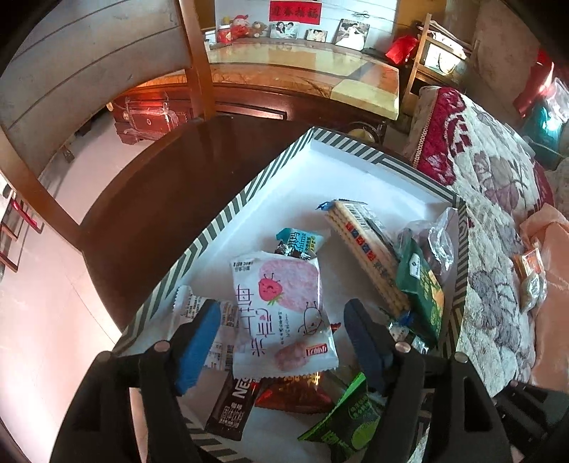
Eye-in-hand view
**Of the marble counter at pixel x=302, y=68 and the white strawberry packet at pixel x=281, y=310, which sits deeper in the scene? Tell me briefly.**
Probably the marble counter.

**Now determine: the dark wooden table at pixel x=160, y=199 or the dark green packet at pixel x=423, y=289, which is farther from the camera? Answer in a sentence.**
The dark wooden table is further away.

**Is the white strawberry packet at pixel x=281, y=310 more than 3 centimeters wide, edge to edge?**
yes

